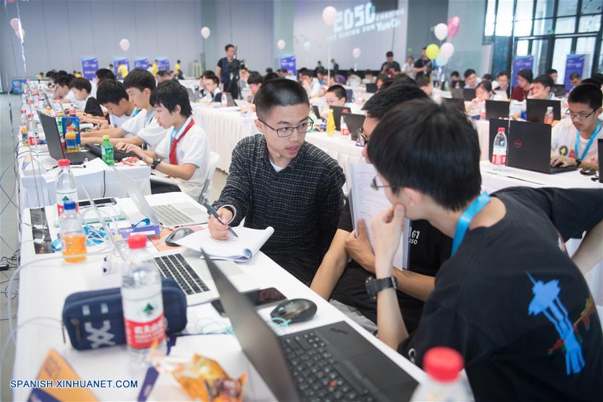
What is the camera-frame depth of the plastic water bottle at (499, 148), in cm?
312.3
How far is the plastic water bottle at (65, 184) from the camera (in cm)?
182.9
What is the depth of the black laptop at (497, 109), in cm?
523.4
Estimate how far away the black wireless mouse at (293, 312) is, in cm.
114.9
